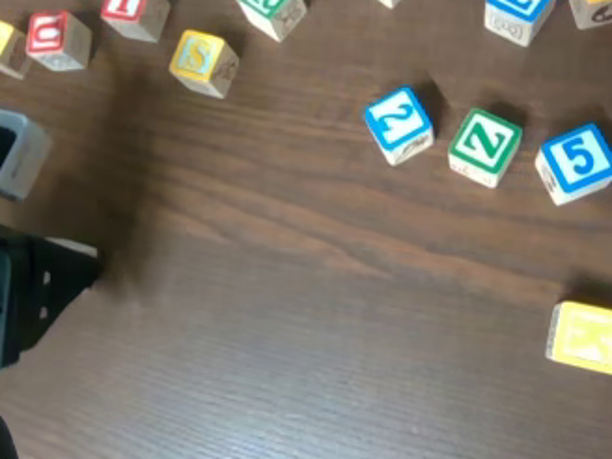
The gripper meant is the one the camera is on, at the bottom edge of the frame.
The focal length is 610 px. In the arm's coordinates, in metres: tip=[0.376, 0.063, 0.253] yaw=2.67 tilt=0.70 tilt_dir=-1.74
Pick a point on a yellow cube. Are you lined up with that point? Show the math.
Yellow cube: pixel (586, 338)
Where the gripper would land if lowered vertically: (415, 388)
Offset right in the image ≈ 0.087 m
Offset up in the image ≈ 0.025 m
Image right, in the arm's axes = (cos(yaw), sin(yaw)) = (cos(2.67), sin(2.67)) = (-0.891, 0.454)
Image up, in the arm's axes = (-sin(yaw), cos(yaw)) = (-0.454, -0.891)
Move = offset right * image right + offset up * image up = 0.087 * (-0.891, 0.454) + 0.025 * (-0.454, -0.891) = (-0.089, 0.017) m
New position = tip + move = (0.376, 0.063) + (-0.089, 0.017) = (0.287, 0.080) m
Length of the move = sqrt((-0.089)^2 + 0.017^2) = 0.091 m
Lined up (within 0.02 m)? 0.091 >= 0.02, so no
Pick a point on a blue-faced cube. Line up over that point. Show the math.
Blue-faced cube: pixel (577, 163)
Where the gripper would land if lowered vertically: (415, 388)
Offset right in the image ≈ 0.090 m
Offset up in the image ≈ 0.114 m
Image right, in the arm's axes = (cos(yaw), sin(yaw)) = (cos(2.67), sin(2.67)) = (-0.891, 0.454)
Image up, in the arm's axes = (-sin(yaw), cos(yaw)) = (-0.454, -0.891)
Move = offset right * image right + offset up * image up = 0.090 * (-0.891, 0.454) + 0.114 * (-0.454, -0.891) = (-0.132, -0.061) m
New position = tip + move = (0.376, 0.063) + (-0.132, -0.061) = (0.244, 0.002) m
Length of the move = sqrt((-0.132)^2 + (-0.061)^2) = 0.145 m
Lined up to begin with (within 0.02 m)? 0.145 >= 0.02, so no
